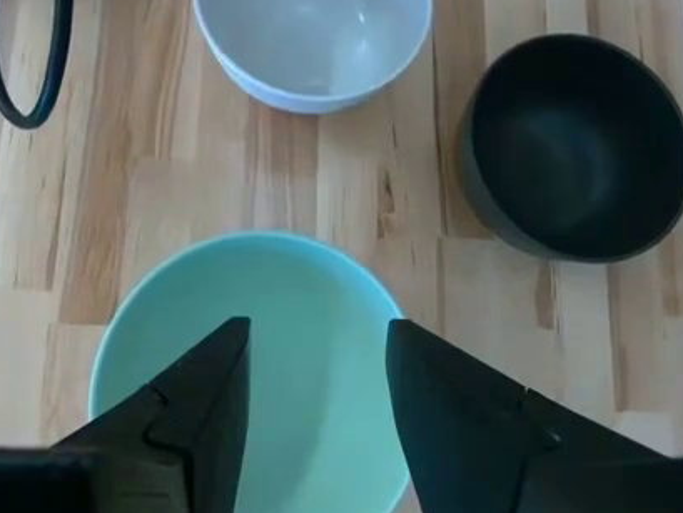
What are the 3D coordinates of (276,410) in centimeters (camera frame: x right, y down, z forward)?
(-3.4, 7.8, 27.3)

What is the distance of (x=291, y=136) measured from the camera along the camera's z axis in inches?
15.70

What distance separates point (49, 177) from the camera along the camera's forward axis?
35.4 centimetres

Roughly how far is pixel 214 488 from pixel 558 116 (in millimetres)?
411

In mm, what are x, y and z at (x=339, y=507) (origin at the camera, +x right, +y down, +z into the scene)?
(-1, 115, 250)

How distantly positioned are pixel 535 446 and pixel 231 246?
194 millimetres

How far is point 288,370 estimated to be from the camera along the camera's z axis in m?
0.274

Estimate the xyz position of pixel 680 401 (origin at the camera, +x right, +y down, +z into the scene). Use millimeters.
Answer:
(251, 108, 432)

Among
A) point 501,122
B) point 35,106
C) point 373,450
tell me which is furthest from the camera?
point 501,122

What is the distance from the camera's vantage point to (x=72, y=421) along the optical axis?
0.332 m

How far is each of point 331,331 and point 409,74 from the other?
0.246 m

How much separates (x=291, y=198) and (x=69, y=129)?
0.543ft

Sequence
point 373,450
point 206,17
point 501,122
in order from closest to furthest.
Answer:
point 373,450 < point 206,17 < point 501,122

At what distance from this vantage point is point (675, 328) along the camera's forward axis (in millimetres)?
443

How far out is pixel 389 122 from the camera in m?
0.418

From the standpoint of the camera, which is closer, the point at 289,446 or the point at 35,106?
the point at 289,446

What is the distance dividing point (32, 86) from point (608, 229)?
0.417 meters

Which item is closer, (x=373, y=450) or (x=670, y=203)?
(x=373, y=450)

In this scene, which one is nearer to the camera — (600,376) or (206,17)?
(206,17)

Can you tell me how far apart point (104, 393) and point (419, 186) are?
0.274 m

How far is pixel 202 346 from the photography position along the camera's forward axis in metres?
0.089

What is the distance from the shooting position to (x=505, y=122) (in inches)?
16.14

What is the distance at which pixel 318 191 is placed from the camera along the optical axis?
39.6cm
